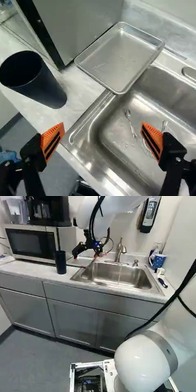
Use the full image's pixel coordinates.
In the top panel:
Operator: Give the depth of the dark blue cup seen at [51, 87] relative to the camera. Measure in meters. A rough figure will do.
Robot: ~0.24m
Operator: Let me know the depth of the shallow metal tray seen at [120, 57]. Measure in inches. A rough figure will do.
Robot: ~16in
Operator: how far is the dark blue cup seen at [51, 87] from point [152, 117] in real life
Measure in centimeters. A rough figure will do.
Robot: ~51cm
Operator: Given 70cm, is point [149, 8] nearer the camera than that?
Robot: yes
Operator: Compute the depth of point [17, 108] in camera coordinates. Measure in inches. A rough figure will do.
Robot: ~14in
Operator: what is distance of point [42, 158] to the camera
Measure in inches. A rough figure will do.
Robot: ~5in
